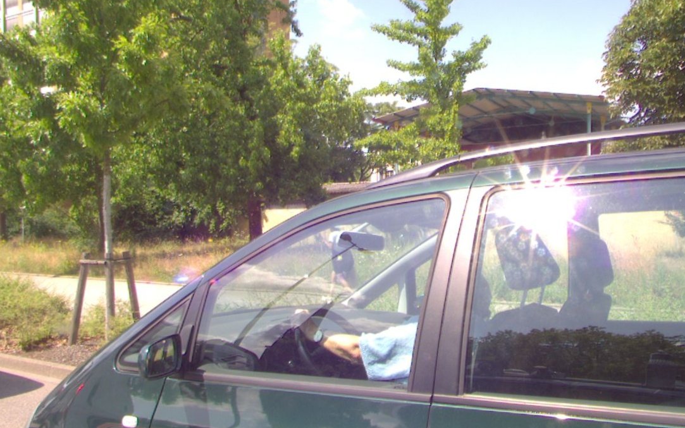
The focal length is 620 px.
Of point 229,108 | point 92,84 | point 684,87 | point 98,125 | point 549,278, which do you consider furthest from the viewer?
point 684,87

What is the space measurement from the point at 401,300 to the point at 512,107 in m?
47.8

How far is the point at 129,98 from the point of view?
7460 mm

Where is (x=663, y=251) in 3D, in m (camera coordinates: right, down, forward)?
(0.74, 0.08, 1.40)

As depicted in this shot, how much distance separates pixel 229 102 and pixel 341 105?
8.89m

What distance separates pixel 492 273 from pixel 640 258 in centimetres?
36

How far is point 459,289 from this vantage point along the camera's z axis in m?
2.21

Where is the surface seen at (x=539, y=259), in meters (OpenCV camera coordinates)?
(0.53, 0.12, 1.64)

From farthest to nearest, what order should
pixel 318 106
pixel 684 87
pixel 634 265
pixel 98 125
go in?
1. pixel 318 106
2. pixel 684 87
3. pixel 98 125
4. pixel 634 265

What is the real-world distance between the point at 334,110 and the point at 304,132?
1.72 metres

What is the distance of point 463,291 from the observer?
7.32ft

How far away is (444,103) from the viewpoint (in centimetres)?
1682

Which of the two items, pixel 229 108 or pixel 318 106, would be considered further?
pixel 318 106

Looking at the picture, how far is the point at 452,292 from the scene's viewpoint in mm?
2141

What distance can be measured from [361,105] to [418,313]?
14.7 metres

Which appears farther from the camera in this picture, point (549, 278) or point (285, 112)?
point (285, 112)

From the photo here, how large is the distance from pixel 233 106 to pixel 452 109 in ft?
28.3

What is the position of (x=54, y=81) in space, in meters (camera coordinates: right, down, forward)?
(-3.38, -1.48, 7.56)

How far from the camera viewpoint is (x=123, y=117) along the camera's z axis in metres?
8.00

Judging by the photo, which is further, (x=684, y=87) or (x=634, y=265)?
(x=684, y=87)

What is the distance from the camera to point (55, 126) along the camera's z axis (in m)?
7.99

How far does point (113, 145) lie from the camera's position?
25.4 ft

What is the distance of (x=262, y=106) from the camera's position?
2003 cm
